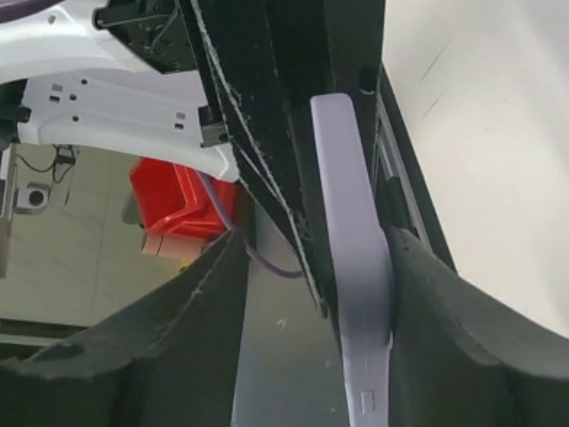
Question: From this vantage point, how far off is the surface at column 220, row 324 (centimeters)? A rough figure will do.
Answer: I'd estimate 10 centimeters.

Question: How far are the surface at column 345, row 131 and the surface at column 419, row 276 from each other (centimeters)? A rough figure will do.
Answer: 6 centimeters

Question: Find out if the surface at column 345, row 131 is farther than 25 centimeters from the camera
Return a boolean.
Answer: False

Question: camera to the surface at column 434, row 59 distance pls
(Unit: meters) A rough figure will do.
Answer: Somewhere near 0.54 meters.

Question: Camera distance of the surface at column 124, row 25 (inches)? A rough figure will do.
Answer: It's roughly 12 inches from the lens.

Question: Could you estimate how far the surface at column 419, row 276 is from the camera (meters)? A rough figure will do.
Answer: It's roughly 0.11 meters from the lens.

